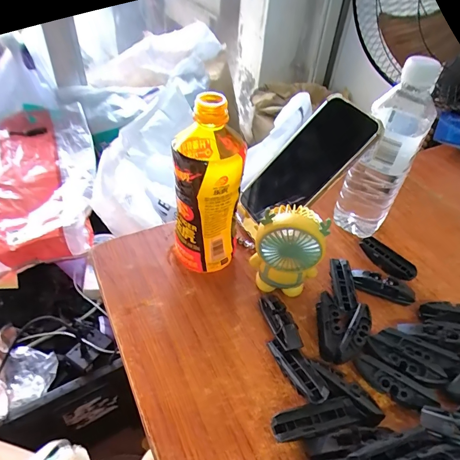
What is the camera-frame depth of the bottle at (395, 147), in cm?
41.4
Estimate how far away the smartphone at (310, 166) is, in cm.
40.4
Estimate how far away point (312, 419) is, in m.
0.280
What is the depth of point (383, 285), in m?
0.390
